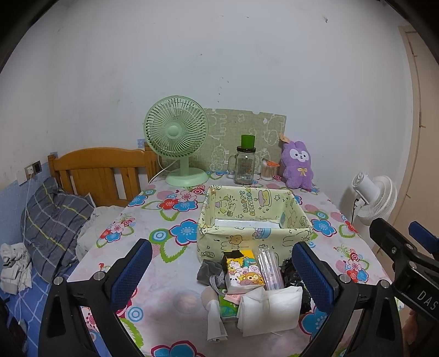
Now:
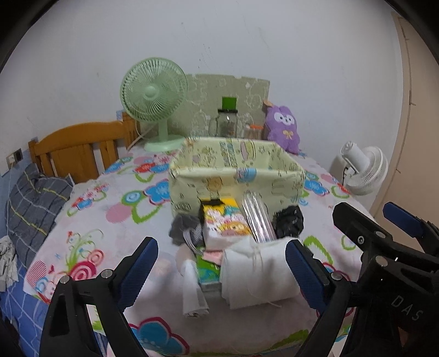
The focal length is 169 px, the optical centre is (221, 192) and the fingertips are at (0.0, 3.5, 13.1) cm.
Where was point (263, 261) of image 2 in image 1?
[270, 305]
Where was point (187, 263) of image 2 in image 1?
[212, 302]
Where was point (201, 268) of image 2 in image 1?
[223, 306]
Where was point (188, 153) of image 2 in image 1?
[211, 200]
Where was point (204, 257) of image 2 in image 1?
[225, 297]
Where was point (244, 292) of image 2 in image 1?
[254, 326]
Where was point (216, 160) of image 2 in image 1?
[235, 206]
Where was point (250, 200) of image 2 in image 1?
[264, 254]
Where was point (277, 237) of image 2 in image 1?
[284, 282]
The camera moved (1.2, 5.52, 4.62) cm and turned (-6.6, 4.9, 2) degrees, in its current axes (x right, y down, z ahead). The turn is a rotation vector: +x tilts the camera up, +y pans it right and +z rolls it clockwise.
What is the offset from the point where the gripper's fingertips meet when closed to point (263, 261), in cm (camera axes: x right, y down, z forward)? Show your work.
In image 1: (270, 305)
Lens distortion: too large to triangulate
Estimated depth ≈ 14.4 cm
Right of the camera ≈ 3.9 cm
Down from the camera ≈ 6.5 cm
Offset = (right, down, depth) - fingertips = (3.9, 6.5, 14.4) - (0.0, 3.5, 13.1) = (3.9, 3.0, 1.3) cm
Between the fingers? no
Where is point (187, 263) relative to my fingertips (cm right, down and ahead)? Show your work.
In image 1: (212, 302)
Lens distortion: too large to triangulate
Estimated depth ≈ 17.2 cm
Right of the camera ≈ -3.7 cm
Down from the camera ≈ 7.8 cm
Offset = (right, down, depth) - fingertips = (-3.7, 7.8, 17.2) - (0.0, 3.5, 13.1) = (-3.7, 4.3, 4.1) cm
Between the fingers? no
